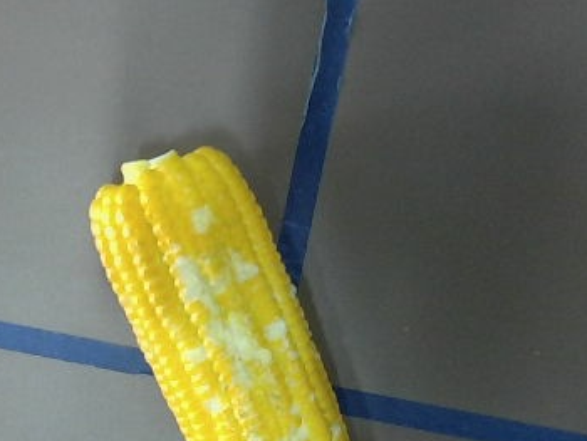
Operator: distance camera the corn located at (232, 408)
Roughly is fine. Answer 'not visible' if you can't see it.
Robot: About 9 inches
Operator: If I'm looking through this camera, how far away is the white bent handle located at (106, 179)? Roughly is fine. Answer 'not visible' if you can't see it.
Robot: not visible
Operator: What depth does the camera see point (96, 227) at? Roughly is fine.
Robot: About 9 inches
